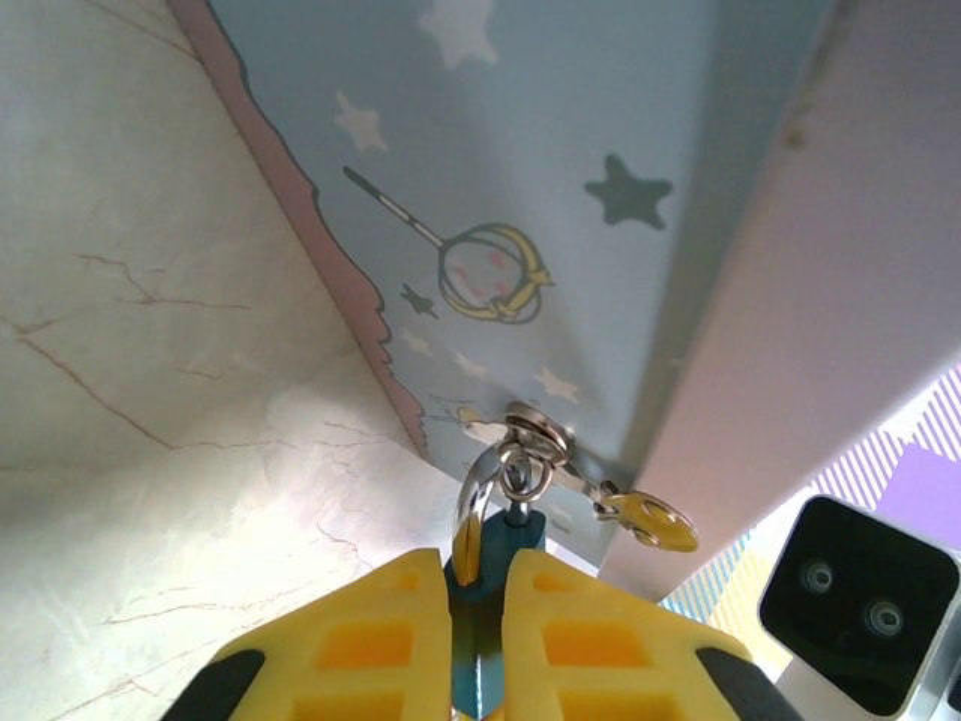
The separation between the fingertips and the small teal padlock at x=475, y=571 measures 6 millimeters.
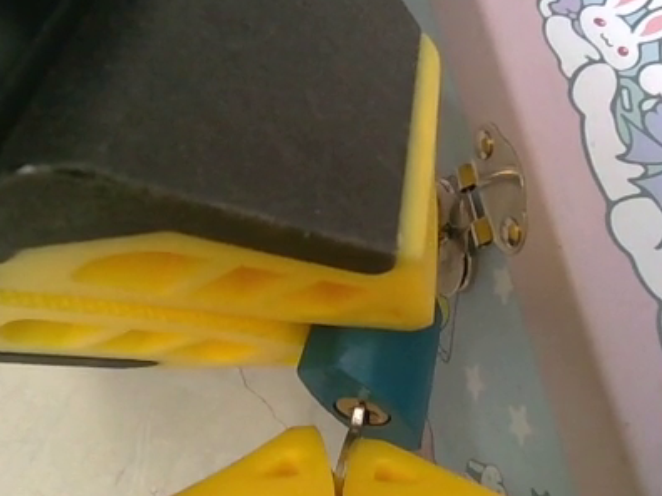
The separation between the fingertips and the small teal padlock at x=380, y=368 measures 17 millimeters.
